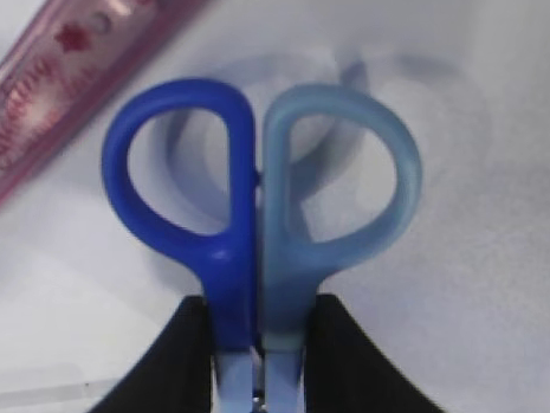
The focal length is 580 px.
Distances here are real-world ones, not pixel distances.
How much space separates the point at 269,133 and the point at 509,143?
45 mm

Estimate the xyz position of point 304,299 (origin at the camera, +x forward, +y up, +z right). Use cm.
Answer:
(11.0, -1.8, 0.6)

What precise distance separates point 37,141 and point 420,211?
0.072 m

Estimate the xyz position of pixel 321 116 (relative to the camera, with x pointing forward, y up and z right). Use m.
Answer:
(0.105, 0.016, 0.008)

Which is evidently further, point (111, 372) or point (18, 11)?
point (111, 372)

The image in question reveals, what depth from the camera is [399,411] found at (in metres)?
0.078

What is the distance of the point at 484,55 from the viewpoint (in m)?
0.100

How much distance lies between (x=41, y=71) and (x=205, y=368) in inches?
2.25

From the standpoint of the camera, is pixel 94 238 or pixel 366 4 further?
pixel 94 238

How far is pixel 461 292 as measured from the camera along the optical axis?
0.123 meters

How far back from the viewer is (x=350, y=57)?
100mm

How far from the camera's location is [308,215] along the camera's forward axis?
0.375 ft

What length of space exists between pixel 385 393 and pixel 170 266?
0.054 metres

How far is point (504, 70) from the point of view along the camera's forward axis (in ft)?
0.332

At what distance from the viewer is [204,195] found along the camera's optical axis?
11.2 centimetres

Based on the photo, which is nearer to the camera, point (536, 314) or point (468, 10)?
point (468, 10)

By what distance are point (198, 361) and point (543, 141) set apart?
0.073m

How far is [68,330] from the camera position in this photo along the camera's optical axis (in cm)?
12.8

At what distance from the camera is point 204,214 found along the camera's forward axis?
114mm

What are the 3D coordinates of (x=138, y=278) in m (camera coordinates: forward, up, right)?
(0.121, -0.015, -0.028)
